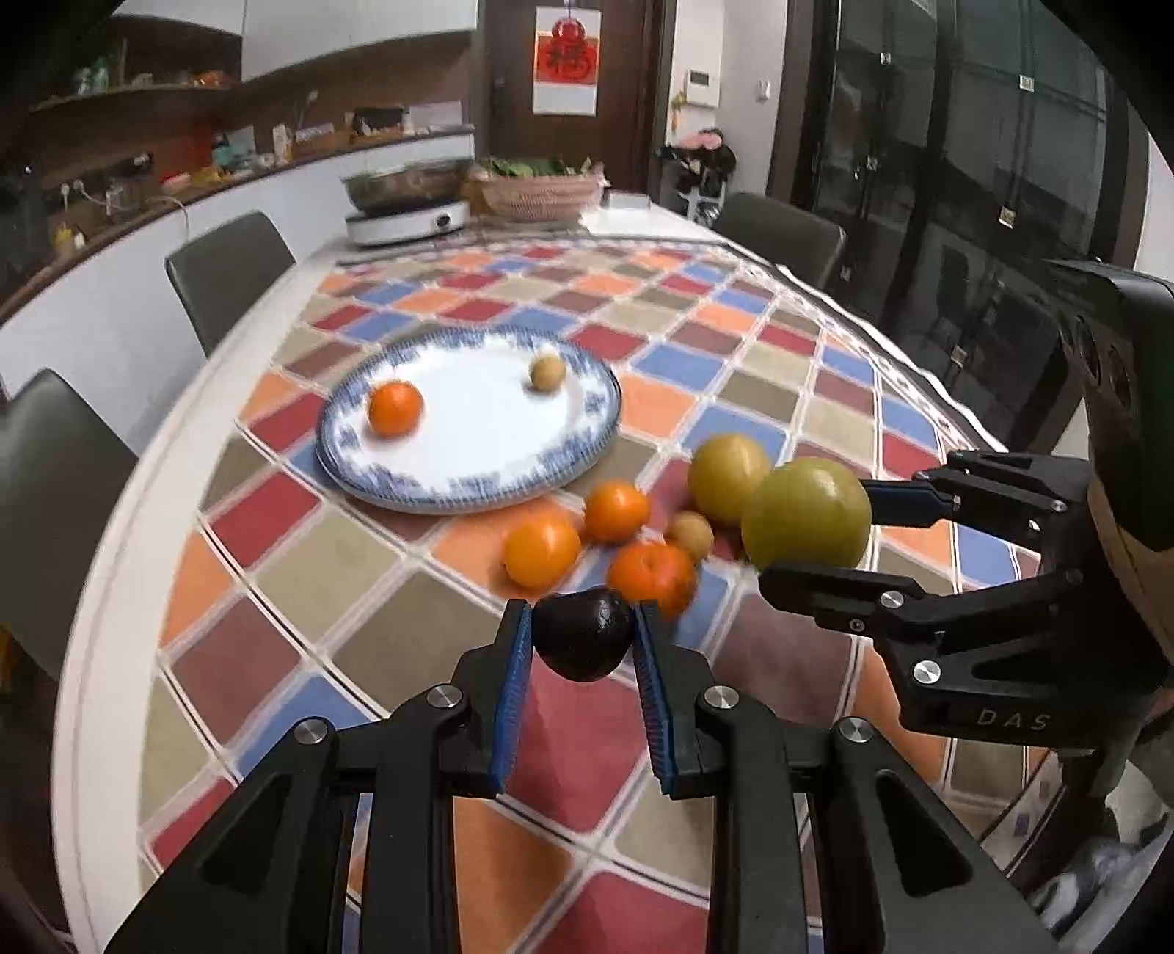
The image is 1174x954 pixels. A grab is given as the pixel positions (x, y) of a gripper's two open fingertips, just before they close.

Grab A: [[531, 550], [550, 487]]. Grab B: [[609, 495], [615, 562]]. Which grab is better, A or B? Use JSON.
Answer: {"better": "B", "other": "misses"}

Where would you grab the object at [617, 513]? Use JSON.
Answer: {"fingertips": [[550, 504], [680, 552]]}

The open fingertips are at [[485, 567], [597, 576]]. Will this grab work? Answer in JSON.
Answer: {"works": true}

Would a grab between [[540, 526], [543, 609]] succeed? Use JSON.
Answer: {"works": true}

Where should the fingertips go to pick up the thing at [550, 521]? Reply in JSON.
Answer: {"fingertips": [[490, 555], [595, 570]]}

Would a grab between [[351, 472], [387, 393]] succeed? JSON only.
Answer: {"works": false, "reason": "slips"}

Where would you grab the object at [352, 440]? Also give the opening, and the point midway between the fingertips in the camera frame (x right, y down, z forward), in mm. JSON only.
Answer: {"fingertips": [[312, 443], [431, 414]], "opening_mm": 90, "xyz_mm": [-148, -49, 288]}

